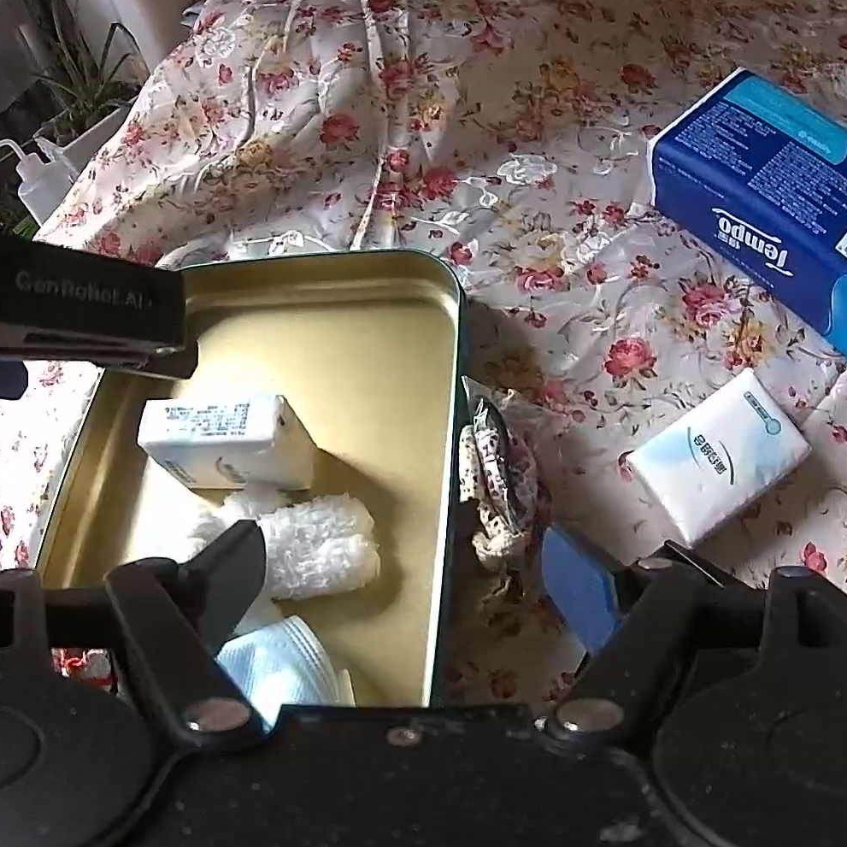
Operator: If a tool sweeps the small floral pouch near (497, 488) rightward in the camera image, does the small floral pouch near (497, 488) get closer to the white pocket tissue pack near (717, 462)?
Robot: yes
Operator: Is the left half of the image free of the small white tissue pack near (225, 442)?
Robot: no
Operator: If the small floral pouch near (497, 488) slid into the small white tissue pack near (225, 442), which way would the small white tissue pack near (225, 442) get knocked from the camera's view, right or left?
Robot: left
